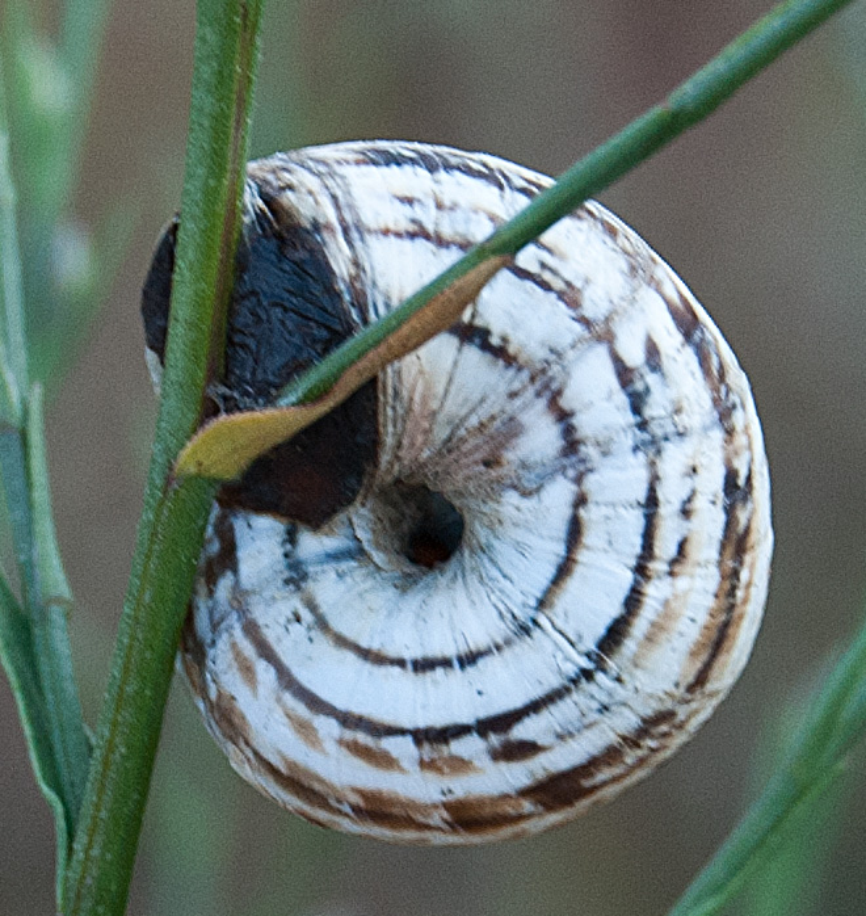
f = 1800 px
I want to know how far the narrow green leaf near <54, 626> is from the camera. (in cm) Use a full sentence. The distance between the camera and the narrow green leaf near <54, 626> comes out to 3.9 cm.
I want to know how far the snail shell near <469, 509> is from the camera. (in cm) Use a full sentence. The distance between the camera and the snail shell near <469, 509> comes out to 4.2 cm.
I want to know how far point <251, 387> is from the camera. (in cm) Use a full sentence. The distance between the camera and point <251, 387> comes out to 3.7 cm.
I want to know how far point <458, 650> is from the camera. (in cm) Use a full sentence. The distance between the camera and point <458, 650> comes out to 4.1 cm.
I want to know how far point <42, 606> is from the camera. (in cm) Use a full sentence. The distance between the camera and point <42, 606> comes out to 3.9 cm.
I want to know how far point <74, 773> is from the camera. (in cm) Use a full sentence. The distance between the camera and point <74, 773> comes out to 3.9 cm.
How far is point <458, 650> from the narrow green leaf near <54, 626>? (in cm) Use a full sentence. The 3D distance between point <458, 650> and the narrow green leaf near <54, 626> comes to 0.9 cm.
